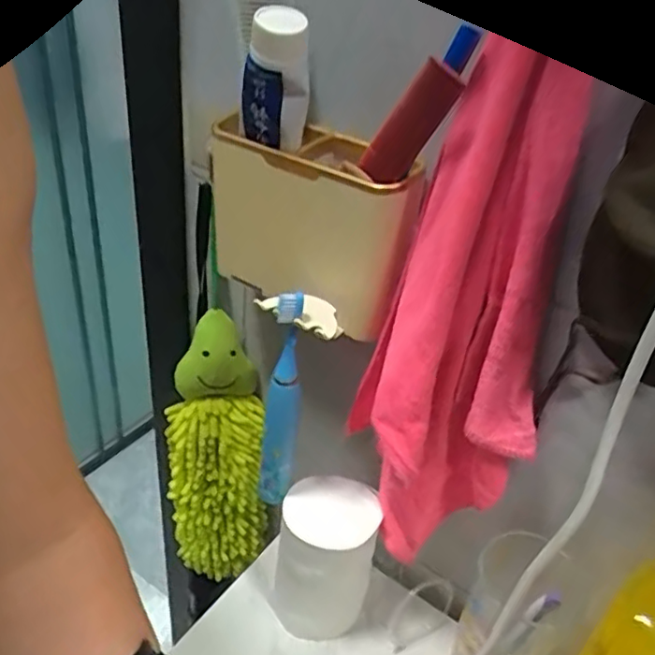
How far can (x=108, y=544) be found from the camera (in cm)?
36.5

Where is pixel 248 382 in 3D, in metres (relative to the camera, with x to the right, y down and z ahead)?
(-0.074, 0.051, 0.582)

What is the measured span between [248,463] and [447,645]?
0.806ft

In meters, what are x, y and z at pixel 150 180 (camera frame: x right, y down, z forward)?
(-0.155, -0.129, 0.543)

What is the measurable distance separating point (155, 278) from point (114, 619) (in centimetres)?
33.7

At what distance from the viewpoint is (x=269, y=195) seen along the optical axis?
0.437 meters

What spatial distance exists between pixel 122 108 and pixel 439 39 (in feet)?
1.022

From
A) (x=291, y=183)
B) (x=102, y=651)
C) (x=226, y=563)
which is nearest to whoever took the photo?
(x=102, y=651)

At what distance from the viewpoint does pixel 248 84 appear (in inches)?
14.68

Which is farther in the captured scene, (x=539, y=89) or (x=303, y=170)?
(x=303, y=170)

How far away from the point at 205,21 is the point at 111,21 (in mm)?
106

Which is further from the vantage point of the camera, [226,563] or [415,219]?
[226,563]

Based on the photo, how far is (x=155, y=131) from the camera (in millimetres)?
512

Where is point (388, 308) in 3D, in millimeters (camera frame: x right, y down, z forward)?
(39, -12, 399)

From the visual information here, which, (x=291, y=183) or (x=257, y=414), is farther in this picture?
(x=257, y=414)

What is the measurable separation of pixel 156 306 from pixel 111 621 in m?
0.339

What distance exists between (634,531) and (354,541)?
197 mm

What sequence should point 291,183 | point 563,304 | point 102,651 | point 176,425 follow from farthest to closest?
point 176,425, point 291,183, point 563,304, point 102,651

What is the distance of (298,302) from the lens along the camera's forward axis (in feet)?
1.286

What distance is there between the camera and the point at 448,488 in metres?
0.463

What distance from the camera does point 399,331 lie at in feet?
1.270

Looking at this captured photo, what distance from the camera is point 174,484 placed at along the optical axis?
2.065 ft

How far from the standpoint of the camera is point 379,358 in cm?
41.0
